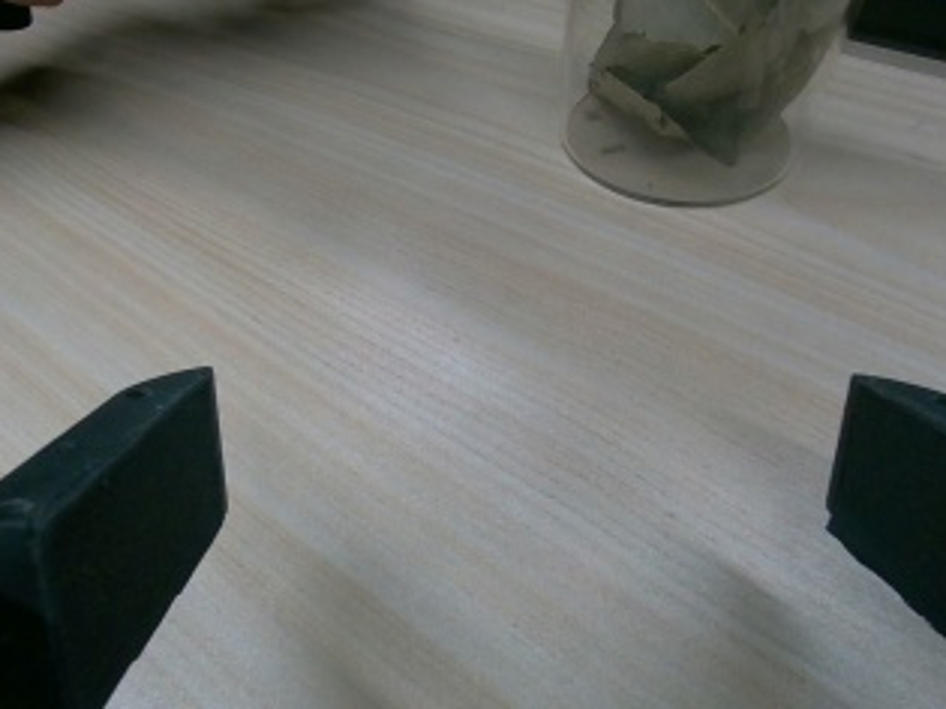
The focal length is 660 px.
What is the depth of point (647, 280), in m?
0.152
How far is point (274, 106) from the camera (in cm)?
20.4
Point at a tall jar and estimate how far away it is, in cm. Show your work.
Location: (692, 61)
Endpoints: (566, 96), (800, 96)
Size in pixels = 800 − 566 = 234 px
Physical size ≈ 5.5 cm
Distance = focal length × physical size ÷ size in pixels = 660 × 5.5 ÷ 234 = 15.5 cm
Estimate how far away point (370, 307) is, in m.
0.152
